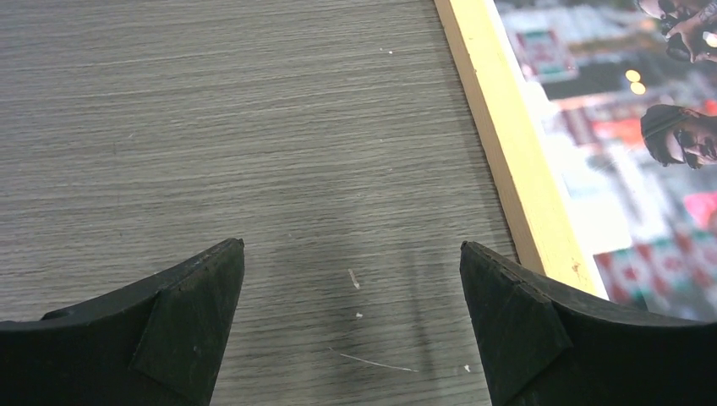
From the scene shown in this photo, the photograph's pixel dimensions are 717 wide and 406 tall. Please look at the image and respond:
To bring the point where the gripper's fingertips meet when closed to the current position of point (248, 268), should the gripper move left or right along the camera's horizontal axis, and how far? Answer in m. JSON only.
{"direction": "left", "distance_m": 0.053}

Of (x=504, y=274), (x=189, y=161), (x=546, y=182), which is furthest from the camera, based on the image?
(x=189, y=161)

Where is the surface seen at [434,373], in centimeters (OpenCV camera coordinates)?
(3.5, 7.7, 16.7)

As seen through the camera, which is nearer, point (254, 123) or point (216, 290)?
point (216, 290)

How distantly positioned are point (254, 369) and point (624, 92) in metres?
0.255

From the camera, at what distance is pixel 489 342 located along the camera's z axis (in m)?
0.119

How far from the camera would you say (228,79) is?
225mm

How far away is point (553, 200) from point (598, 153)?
1.95 inches

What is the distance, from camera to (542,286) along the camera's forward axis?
96mm

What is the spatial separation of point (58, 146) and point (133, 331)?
192mm

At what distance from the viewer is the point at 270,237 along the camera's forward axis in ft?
0.623

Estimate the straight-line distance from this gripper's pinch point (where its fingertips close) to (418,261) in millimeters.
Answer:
50

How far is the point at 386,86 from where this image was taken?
0.223 m

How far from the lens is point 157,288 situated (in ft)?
0.304

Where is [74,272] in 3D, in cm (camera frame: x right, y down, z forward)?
(-14.4, 3.4, 18.3)

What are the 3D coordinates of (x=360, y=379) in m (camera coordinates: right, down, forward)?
(0.001, 0.079, 0.166)

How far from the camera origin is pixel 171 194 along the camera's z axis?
0.198 m

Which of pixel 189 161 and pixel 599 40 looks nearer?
pixel 189 161

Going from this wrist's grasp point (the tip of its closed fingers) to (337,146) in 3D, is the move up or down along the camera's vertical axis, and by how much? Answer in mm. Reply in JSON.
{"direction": "up", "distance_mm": 51}

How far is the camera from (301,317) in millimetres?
176

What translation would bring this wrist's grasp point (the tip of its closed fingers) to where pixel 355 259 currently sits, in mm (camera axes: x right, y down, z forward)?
(1, 9, 36)

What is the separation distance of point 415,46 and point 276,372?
0.672ft

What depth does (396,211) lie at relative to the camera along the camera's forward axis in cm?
19.5

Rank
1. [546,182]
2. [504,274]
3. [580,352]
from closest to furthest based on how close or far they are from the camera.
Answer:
[580,352], [504,274], [546,182]

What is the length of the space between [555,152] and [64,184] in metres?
0.272

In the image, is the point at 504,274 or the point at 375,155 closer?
the point at 504,274

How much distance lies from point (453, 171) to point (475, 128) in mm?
31
